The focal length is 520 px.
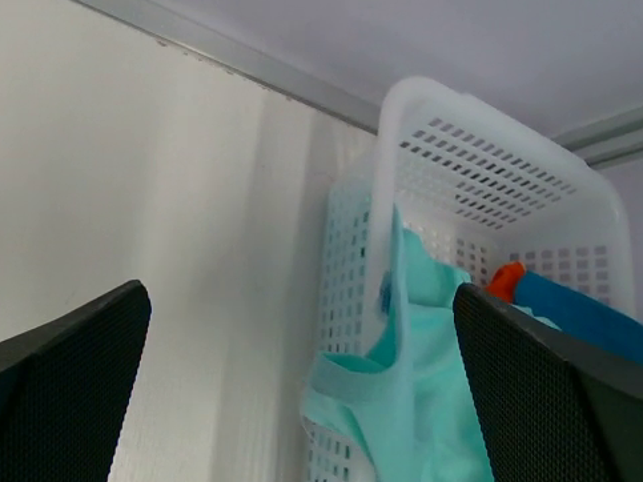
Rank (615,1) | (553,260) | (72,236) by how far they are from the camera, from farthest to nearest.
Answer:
(553,260)
(615,1)
(72,236)

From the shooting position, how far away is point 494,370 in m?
0.121

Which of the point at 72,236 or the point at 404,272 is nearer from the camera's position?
the point at 404,272

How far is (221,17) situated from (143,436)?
272 mm

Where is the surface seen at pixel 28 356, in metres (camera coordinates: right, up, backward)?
(-0.052, -0.021, -0.091)

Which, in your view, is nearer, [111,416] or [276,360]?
[111,416]

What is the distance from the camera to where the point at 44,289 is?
0.267m

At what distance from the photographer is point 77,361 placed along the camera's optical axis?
0.344ft

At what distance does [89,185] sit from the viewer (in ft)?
0.946

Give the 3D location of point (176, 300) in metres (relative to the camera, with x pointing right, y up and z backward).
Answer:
(-0.086, -0.035, -0.305)

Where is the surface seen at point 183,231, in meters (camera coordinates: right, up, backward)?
(-0.084, 0.006, -0.315)

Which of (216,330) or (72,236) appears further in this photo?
(216,330)

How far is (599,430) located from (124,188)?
27.6cm

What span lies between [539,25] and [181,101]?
0.766 feet

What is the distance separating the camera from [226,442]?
30.8 centimetres

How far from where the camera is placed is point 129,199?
300 mm

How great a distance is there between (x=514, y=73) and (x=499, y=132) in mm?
70

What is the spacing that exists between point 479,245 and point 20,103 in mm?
368

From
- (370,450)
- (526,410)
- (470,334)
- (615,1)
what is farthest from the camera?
(615,1)

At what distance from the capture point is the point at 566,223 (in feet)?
1.427

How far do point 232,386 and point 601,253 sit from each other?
30.4cm

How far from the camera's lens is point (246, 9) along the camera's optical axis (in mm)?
345

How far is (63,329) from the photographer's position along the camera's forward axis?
0.346 feet
